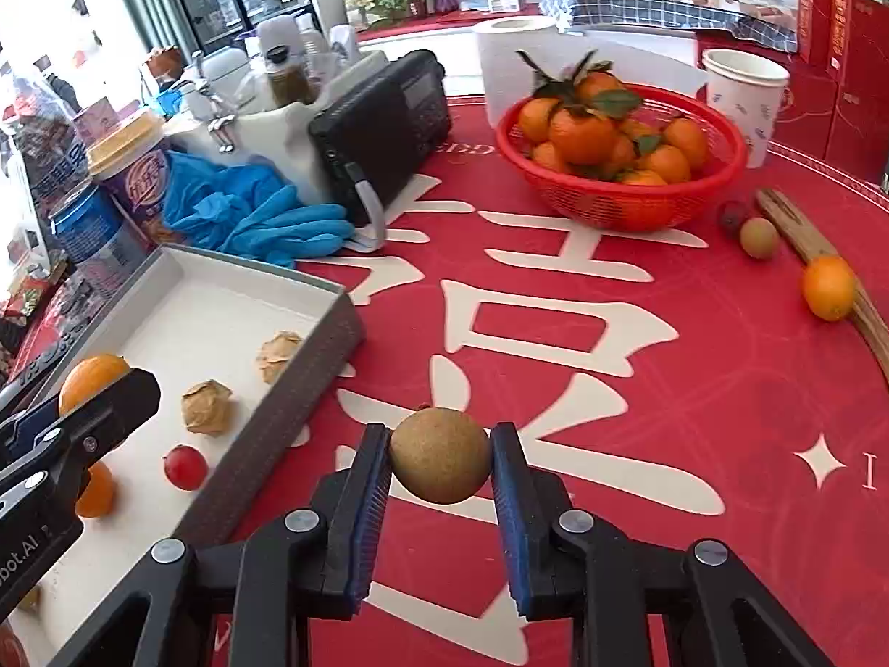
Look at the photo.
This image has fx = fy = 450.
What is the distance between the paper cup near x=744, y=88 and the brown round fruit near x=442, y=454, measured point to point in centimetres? 32.7
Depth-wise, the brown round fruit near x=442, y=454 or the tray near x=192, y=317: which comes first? brown round fruit
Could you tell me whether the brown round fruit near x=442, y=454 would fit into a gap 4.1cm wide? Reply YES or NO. YES.
